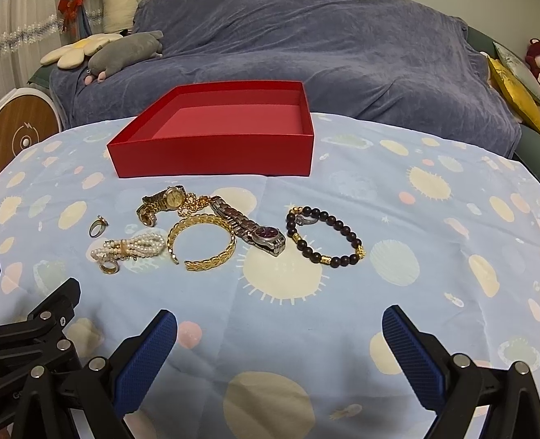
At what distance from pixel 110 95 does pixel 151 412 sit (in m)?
1.161

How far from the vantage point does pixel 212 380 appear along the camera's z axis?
0.126 meters

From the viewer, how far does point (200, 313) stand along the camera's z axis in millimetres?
160

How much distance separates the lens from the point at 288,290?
174 mm

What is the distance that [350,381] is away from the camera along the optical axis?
0.124 metres

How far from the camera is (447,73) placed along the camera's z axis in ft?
2.769

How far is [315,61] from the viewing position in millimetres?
797

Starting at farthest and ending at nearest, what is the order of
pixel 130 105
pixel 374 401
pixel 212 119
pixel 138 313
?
pixel 130 105
pixel 212 119
pixel 138 313
pixel 374 401

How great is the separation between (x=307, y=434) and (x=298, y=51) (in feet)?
3.951

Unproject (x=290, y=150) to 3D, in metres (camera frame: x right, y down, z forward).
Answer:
(0.020, -0.070, 0.249)

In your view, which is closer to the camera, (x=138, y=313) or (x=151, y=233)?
(x=138, y=313)

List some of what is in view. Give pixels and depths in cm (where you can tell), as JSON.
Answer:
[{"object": "dark bead bracelet", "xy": [324, 238]}, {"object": "gold ring", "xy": [97, 226]}, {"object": "pearl bracelet", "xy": [130, 248]}, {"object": "empty red box", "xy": [212, 158], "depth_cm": 26.1}, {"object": "gold cuff bangle", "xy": [202, 242]}, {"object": "blue-grey blanket", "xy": [298, 39], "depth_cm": 96.2}]

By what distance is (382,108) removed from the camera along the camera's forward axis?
0.757 meters

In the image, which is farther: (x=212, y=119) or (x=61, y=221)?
(x=212, y=119)

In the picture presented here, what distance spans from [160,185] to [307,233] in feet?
0.562

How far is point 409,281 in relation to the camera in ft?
0.577

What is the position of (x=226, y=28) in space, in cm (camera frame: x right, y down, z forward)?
(-22.5, -97.1, 99.7)
